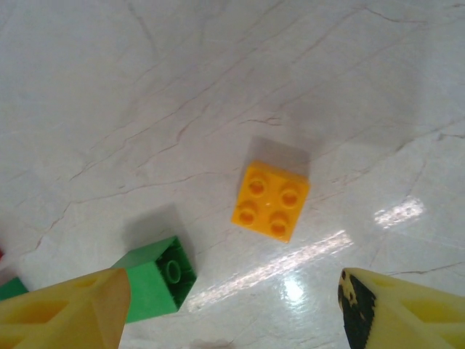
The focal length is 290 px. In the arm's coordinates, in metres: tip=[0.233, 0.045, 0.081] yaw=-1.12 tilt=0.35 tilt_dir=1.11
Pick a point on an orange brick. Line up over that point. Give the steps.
Orange brick: pixel (270, 201)
Going straight down, the gripper lands at: (255, 226)
Gap right in the image ~ 0.007 m
Gap up in the image ~ 0.013 m
Image right, in the arm's axes = (cos(yaw), sin(yaw)) = (cos(-1.12), sin(-1.12)) = (0.436, -0.900)
Image up, in the arm's axes = (-sin(yaw), cos(yaw)) = (0.900, 0.436)
Move = gap right * image right + gap up * image up = 0.007 * (0.436, -0.900) + 0.013 * (0.900, 0.436) = (0.015, -0.001) m
Target = tip + move = (0.233, 0.045) + (0.015, -0.001) = (0.248, 0.044) m
Length of the move = sqrt(0.015**2 + (-0.001)**2) = 0.015 m
Lined up before moving (within 0.02 m)? 0.015 < 0.02, so yes
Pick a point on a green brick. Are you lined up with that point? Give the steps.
Green brick: pixel (154, 282)
Going straight down, the gripper lands at: (255, 226)
Gap right in the image ~ -0.053 m
Gap up in the image ~ -0.031 m
Image right, in the arm's axes = (cos(yaw), sin(yaw)) = (cos(-1.12), sin(-1.12)) = (0.436, -0.900)
Image up, in the arm's axes = (-sin(yaw), cos(yaw)) = (0.900, 0.436)
Move = gap right * image right + gap up * image up = -0.053 * (0.436, -0.900) + (-0.031) * (0.900, 0.436) = (-0.051, 0.034) m
Target = tip + move = (0.233, 0.045) + (-0.051, 0.034) = (0.182, 0.079) m
Length of the move = sqrt((-0.051)**2 + 0.034**2) = 0.061 m
Lined up (within 0.02 m)? 0.061 >= 0.02, so no
